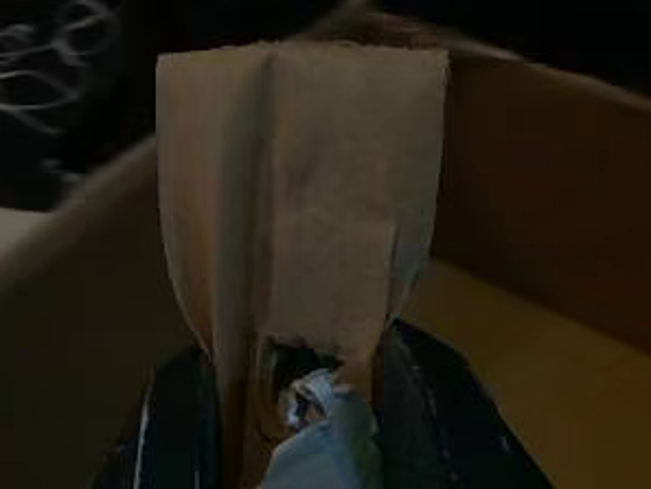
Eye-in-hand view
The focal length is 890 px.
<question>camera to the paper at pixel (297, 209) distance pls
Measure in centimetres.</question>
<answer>10.6 centimeters.</answer>
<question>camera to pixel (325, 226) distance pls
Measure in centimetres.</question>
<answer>10.5 centimeters.</answer>
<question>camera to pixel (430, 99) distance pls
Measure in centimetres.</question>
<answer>10.8 centimeters.</answer>
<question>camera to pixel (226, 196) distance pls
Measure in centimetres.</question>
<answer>10.4 centimeters.</answer>
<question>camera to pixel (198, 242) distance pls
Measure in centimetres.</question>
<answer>10.6 centimeters.</answer>
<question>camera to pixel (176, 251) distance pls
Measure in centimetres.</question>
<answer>10.8 centimeters.</answer>
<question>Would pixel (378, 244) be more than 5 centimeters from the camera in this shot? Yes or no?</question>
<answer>Yes.</answer>
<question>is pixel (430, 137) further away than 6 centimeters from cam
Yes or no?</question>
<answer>Yes.</answer>
